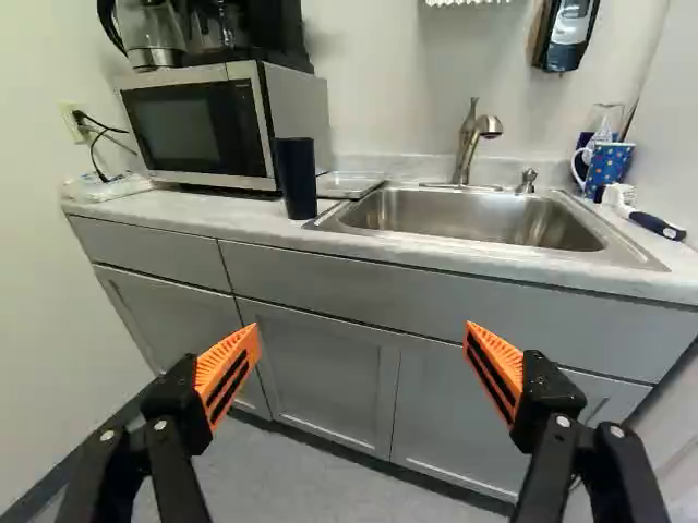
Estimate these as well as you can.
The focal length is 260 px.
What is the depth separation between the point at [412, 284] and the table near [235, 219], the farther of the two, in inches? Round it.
About 5 inches
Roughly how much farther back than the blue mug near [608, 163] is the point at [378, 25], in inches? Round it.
About 6 inches
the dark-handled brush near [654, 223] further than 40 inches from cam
Nope
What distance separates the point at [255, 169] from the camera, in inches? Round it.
About 28 inches
